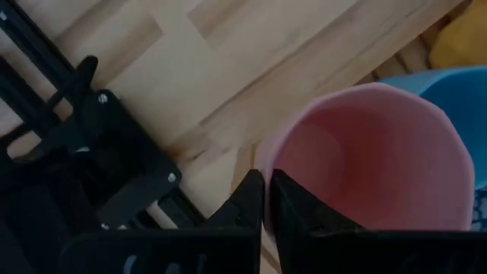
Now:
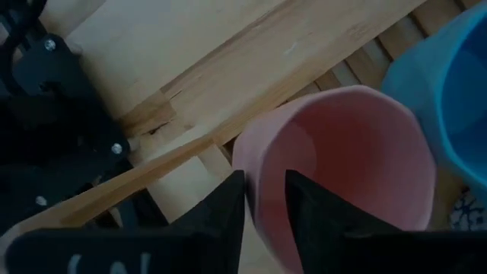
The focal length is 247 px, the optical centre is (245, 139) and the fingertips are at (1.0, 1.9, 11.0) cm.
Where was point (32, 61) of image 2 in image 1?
[86, 112]
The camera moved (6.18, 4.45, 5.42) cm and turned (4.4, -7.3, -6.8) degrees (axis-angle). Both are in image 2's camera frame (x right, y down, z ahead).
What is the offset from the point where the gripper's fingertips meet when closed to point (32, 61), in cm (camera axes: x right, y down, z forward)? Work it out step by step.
Match in image 1: (86, 112)
Lens distortion: small
Corrected for the turn = (86, 112) rotated by (-4.4, 7.3, 6.8) degrees = (131, 117)
Disparity in x = 131 - 32 = 99 px
Pixels from centre = 131 - 245 = -114 px
Depth = (focal length * move right - pixels from centre * move ahead) / disparity = (247 * 6.18 - (-114) * 5.42) / 99 = (1526.46 - (-617.88)) / 99 = 2144.34 / 99 = 21.7 cm
Right of the camera ~ -19.0 cm
Down from the camera ~ -7.0 cm
Offset = (right, down, depth) - fingertips = (-19.0, -7.0, 21.7) - (1.0, 1.9, 11.0) = (-20.0, -8.9, 10.7) cm
Would closing now pinch that exact spot? no
